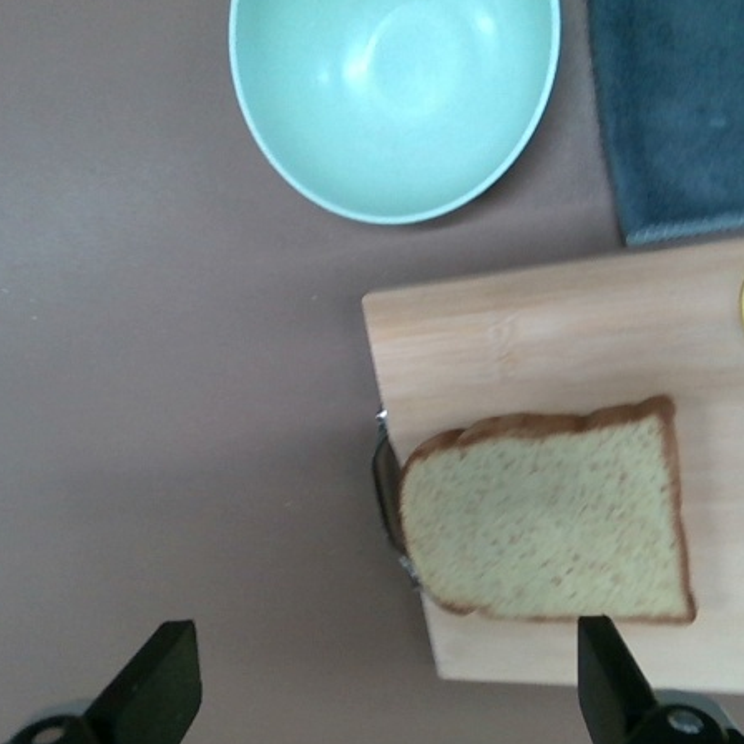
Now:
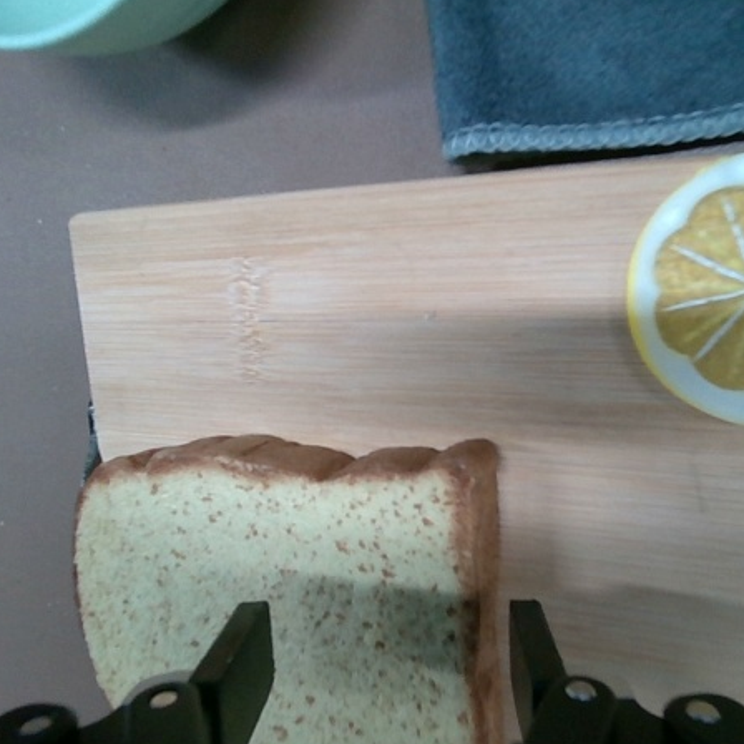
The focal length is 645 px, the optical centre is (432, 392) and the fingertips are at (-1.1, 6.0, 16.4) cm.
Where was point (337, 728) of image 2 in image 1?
[594, 570]
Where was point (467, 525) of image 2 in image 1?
[670, 442]
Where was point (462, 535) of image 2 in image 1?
[667, 448]
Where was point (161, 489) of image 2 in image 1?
[468, 455]
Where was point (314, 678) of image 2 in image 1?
[578, 545]
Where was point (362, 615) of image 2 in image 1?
[609, 502]
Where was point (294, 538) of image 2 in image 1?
[563, 468]
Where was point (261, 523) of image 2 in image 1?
[540, 463]
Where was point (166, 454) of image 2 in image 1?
[470, 433]
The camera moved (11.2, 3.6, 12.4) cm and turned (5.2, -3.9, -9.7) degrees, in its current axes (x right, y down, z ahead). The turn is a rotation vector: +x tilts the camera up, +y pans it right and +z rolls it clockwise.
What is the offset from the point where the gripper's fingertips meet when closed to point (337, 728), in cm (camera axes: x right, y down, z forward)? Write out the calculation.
Match in image 1: (594, 570)
Lens distortion: small
Corrected for the turn = (594, 570) rotated by (-5.2, 3.9, 9.7) degrees = (608, 669)
Disparity in x = 608 - 337 = 271 px
Pixels from centre = 608 - 432 = 176 px
Depth = (focal length * move right - pixels from centre * move ahead) / disparity = (645 * 11.2 - 176 * 12.4) / 271 = (7224 - 2182.4) / 271 = 5041.6 / 271 = 18.6 cm
Right of the camera = (x - centre x) * depth / focal length = (337 - 432) * 18.6 / 645 = -2.7 cm
Down from the camera = (y - centre y) * depth / focal length = (728 - 392) * 18.6 / 645 = 9.7 cm
From the fingertips = (right, down, depth) - fingertips = (-2.7, 9.7, 18.6) - (-1.1, 6.0, 16.4) = (-1.6, 3.7, 2.2) cm
If I closed now, would that point be between the fingertips? no
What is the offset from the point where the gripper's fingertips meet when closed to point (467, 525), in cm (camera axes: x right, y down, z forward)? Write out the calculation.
Match in image 1: (670, 442)
Lens distortion: small
Corrected for the turn = (670, 442) rotated by (-5.2, 3.9, 9.7) degrees = (707, 549)
Disparity in x = 707 - 467 = 240 px
Pixels from centre = 707 - 432 = 275 px
Depth = (focal length * move right - pixels from centre * move ahead) / disparity = (645 * 11.2 - 275 * 12.4) / 240 = (7224 - 3410) / 240 = 3814 / 240 = 15.9 cm
Right of the camera = (x - centre x) * depth / focal length = (467 - 432) * 15.9 / 645 = 0.9 cm
Down from the camera = (y - centre y) * depth / focal length = (525 - 392) * 15.9 / 645 = 3.3 cm
From the fingertips = (right, down, depth) - fingertips = (0.9, 3.3, 15.9) - (-1.1, 6.0, 16.4) = (2.0, -2.7, -0.5) cm
If I closed now, would that point be between the fingertips? no
